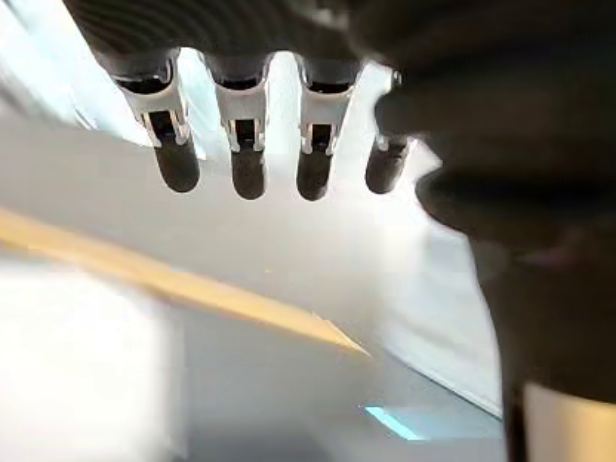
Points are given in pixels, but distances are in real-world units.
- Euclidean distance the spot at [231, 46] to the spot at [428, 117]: 46 millimetres.
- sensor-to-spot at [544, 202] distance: 53 millimetres.
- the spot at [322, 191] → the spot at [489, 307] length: 141 millimetres.
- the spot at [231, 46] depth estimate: 91 millimetres.
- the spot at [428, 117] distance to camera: 65 millimetres.
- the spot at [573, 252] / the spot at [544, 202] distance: 6 millimetres.
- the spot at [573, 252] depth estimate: 51 millimetres.
